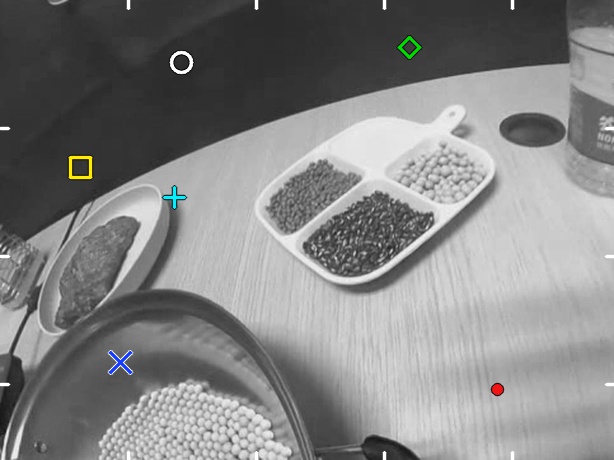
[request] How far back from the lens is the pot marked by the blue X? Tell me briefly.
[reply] Its depth is about 10.2 inches.
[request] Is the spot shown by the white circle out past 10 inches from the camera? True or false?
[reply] True
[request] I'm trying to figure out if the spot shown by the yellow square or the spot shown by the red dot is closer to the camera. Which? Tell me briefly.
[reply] It's the spot shown by the red dot.
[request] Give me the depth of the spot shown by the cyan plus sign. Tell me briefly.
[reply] About 18.7 inches from the camera.
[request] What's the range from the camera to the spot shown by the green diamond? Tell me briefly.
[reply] 16.7 inches from the camera.
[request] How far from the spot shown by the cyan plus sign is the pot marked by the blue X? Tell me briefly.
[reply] Roughly 10.3 inches.
